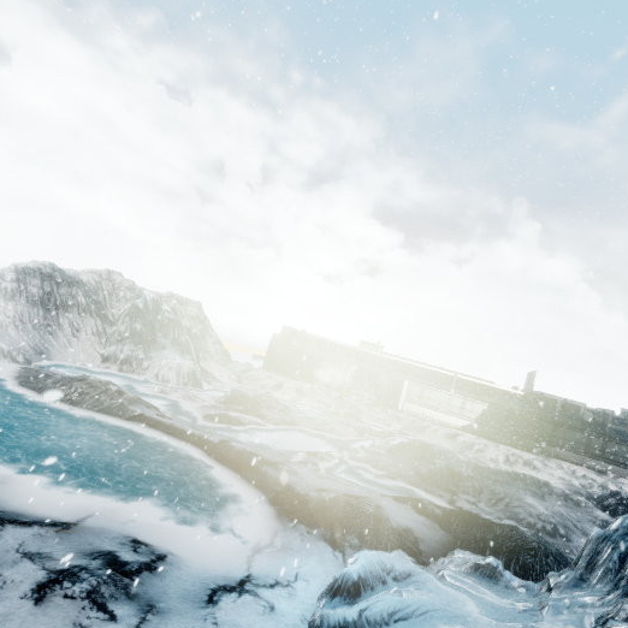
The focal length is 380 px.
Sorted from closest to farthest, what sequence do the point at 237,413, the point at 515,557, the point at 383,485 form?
the point at 515,557 → the point at 383,485 → the point at 237,413

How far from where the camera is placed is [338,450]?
19416mm

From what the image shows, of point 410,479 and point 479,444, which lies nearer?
point 410,479

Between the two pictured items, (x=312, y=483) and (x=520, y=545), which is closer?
(x=520, y=545)

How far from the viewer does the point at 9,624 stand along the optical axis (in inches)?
193

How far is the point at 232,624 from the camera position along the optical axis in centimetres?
581

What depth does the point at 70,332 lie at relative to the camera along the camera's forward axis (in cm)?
2468

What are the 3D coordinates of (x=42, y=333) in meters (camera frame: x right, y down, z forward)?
(-15.40, 1.24, 22.90)

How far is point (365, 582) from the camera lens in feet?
23.5

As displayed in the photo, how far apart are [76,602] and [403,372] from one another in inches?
1590

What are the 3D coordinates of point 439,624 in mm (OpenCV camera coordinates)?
(2103, 5181, 6129)

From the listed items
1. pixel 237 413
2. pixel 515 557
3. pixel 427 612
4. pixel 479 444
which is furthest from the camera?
pixel 479 444

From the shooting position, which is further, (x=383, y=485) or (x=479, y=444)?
(x=479, y=444)

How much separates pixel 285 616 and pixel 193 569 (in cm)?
204

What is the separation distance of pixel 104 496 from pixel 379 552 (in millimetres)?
6638

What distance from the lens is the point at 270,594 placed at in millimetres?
6855

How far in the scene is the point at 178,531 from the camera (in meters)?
8.59

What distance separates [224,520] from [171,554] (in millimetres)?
2257

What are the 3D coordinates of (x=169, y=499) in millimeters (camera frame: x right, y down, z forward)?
(-3760, 4915, 10186)

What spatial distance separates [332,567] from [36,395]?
13.2 m

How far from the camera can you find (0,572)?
5742 mm

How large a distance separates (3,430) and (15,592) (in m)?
8.39

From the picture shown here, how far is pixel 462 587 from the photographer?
24.3 ft
